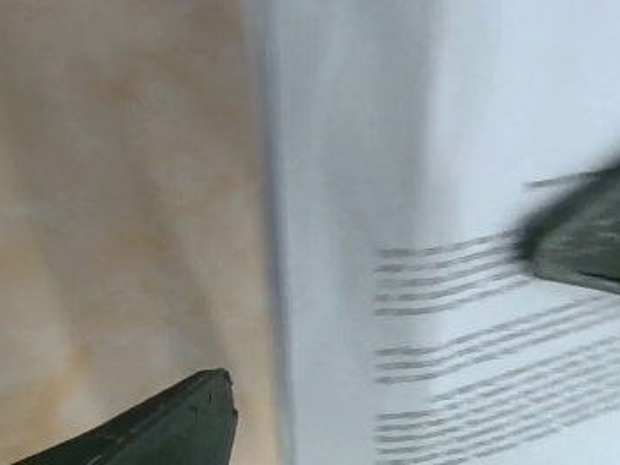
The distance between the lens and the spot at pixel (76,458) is 104 millimeters.
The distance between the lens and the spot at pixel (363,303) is 202 millimeters.
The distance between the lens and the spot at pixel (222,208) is 337 millimeters.
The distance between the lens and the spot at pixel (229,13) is 350 millimeters.
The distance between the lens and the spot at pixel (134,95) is 310 millimeters.
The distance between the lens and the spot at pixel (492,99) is 187 millimeters.
